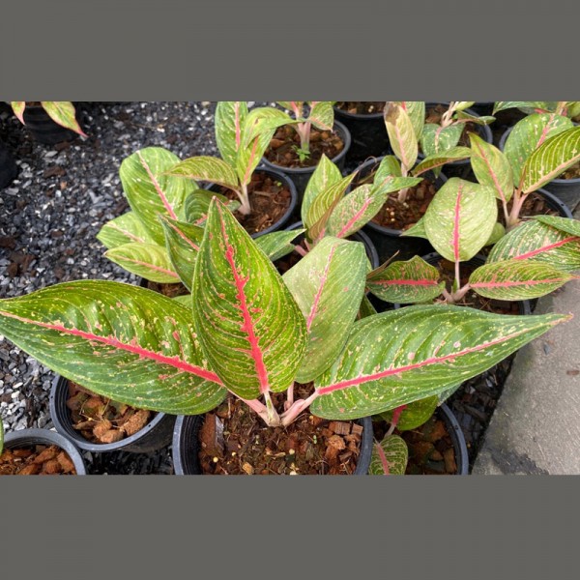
The camera sees the black plastic pot at (191,446) at a depth of 0.615 m.
In this photo, of the speckled leaf at (419,356) and point (538,170), the one closer to the camera is the speckled leaf at (419,356).
Measured from the camera, the closer of the aglaonema plant at (466,238) and point (340,325) is point (340,325).
The nearer to the camera, of point (59,232) and point (323,204), is point (323,204).
In the real scene, the speckled leaf at (419,356) and the black plastic pot at (191,446) are separated by 0.225 m, point to point.
